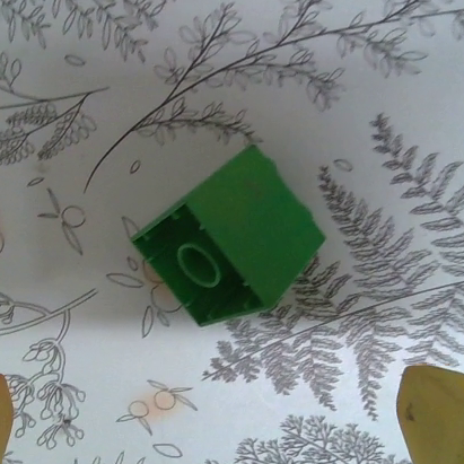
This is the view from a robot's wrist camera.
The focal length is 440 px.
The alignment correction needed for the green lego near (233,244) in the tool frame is 0.6 cm right and 2.7 cm up.
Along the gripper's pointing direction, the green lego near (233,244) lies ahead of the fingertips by 1.7 cm.
